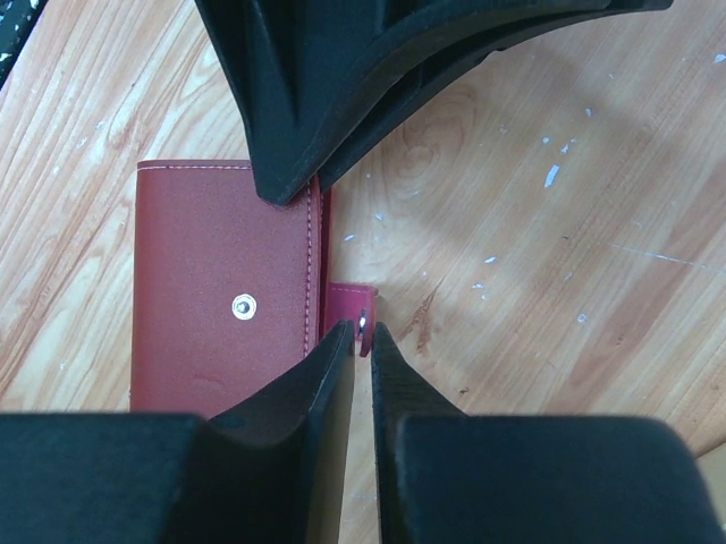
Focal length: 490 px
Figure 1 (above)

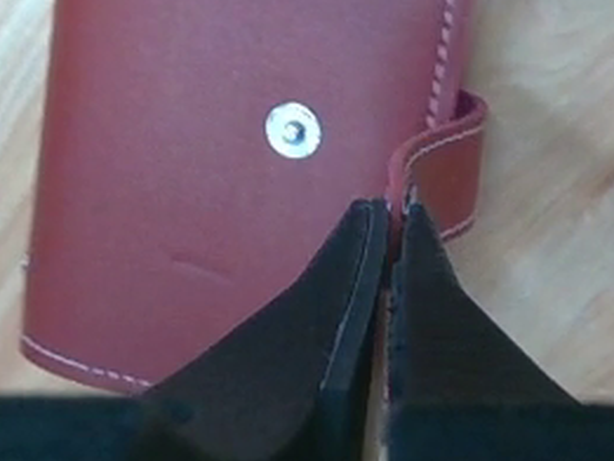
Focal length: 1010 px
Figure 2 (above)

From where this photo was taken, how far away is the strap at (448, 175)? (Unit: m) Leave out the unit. 0.17
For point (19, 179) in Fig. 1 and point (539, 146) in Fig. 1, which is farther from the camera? point (19, 179) in Fig. 1
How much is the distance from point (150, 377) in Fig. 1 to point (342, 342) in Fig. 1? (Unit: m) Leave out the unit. 0.09
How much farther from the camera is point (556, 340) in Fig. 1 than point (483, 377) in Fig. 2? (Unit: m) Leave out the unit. 0.10
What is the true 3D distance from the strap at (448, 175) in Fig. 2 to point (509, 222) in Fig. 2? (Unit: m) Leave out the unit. 0.03
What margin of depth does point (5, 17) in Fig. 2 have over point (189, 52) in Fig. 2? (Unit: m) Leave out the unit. 0.03
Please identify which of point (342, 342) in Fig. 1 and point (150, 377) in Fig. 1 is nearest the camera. point (342, 342) in Fig. 1
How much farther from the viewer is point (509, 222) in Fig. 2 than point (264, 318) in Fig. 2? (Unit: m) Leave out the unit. 0.09
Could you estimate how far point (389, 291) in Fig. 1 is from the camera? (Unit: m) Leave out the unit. 0.19
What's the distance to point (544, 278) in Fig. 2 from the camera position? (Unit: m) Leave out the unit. 0.20
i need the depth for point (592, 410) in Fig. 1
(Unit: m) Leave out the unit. 0.18
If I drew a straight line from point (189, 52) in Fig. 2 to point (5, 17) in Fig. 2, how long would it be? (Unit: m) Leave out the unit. 0.05
